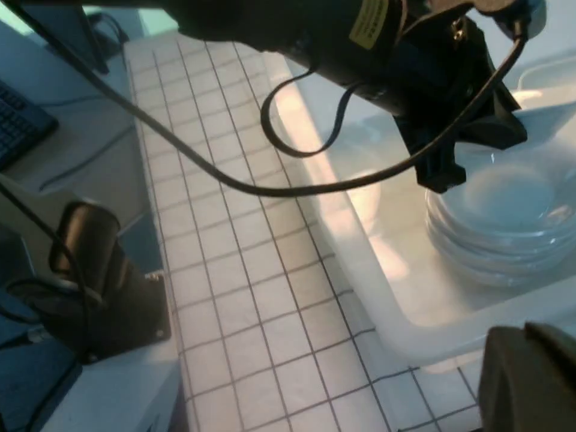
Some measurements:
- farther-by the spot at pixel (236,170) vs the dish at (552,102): 32 cm
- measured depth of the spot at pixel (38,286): 45 cm
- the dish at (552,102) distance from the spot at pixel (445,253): 17 cm
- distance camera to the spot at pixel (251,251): 59 cm
